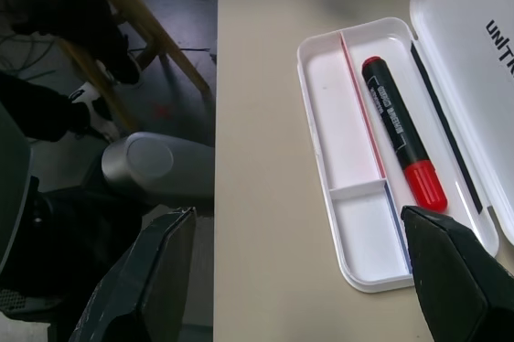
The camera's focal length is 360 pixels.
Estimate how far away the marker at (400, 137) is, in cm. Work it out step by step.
Real span ≈ 1.6 cm
Edges: (391, 141), (416, 131)
Apparent span = √((416 - 391)² + (141 - 131)²) = 27 px
Distance from the camera = focal length · real span / apparent span = 360 · 1.6 / 27 = 21.3 cm
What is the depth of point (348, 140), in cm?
24.9
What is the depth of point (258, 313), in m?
0.213
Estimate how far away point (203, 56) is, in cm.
146.3
